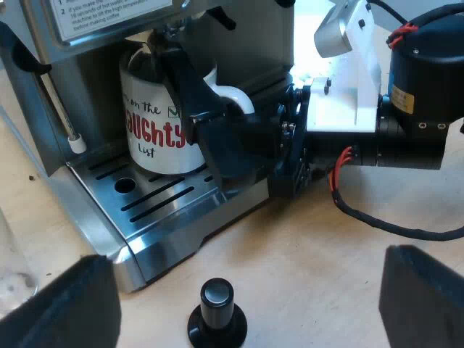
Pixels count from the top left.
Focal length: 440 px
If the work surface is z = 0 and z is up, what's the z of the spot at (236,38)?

5 inches.

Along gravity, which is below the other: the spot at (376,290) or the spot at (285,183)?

The spot at (376,290).

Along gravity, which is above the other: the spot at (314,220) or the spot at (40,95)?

The spot at (40,95).

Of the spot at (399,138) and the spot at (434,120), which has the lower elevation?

The spot at (399,138).

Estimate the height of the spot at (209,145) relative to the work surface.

8 inches.

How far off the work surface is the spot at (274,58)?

3 inches.

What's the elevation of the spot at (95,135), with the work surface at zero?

3 inches.

